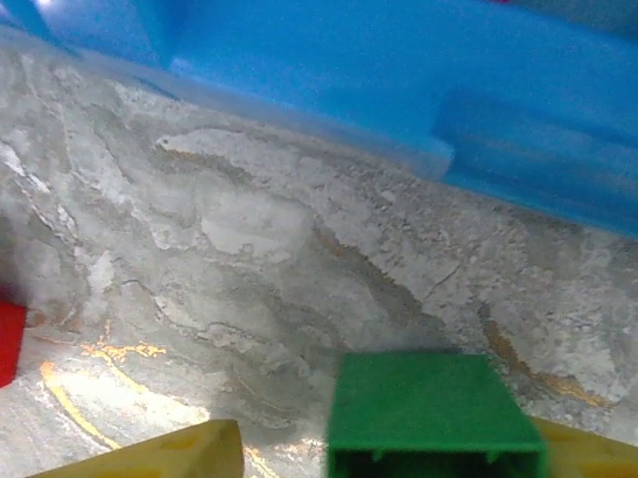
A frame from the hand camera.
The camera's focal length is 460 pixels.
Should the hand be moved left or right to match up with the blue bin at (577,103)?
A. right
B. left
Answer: A
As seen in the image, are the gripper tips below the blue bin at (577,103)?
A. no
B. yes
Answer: B
